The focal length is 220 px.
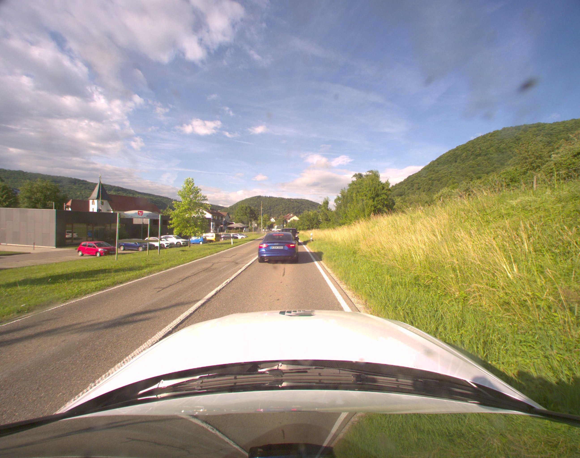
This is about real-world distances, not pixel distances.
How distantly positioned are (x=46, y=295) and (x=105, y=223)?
36.6 metres

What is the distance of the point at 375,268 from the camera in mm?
7327

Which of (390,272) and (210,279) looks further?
(210,279)

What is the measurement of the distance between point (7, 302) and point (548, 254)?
12963 mm

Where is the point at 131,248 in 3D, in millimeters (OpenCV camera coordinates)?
(-20163, 2583, 26993)

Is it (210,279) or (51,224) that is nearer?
(210,279)

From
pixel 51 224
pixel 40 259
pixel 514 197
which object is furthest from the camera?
pixel 51 224

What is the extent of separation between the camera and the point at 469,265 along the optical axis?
15.3 ft

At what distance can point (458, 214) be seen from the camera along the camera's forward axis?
8.31m

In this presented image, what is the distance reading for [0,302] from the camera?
18.7 ft

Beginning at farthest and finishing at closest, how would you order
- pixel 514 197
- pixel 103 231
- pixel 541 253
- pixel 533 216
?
pixel 103 231
pixel 514 197
pixel 533 216
pixel 541 253

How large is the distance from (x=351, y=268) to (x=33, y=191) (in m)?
86.0

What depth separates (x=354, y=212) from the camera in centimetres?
2321

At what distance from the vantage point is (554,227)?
17.2 ft

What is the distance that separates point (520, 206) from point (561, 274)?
4418 millimetres

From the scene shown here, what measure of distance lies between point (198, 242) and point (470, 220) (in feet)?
129

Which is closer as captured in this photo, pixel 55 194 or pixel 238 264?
pixel 238 264

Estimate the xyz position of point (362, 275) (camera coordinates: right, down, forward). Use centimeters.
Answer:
(196, 134, 621)

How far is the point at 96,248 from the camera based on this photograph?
71.2 ft

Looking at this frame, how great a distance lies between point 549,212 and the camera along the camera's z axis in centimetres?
570

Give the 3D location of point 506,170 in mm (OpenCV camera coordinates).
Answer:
(38424, -10218, 39214)

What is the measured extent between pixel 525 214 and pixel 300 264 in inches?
288

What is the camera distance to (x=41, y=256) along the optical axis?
22399 mm
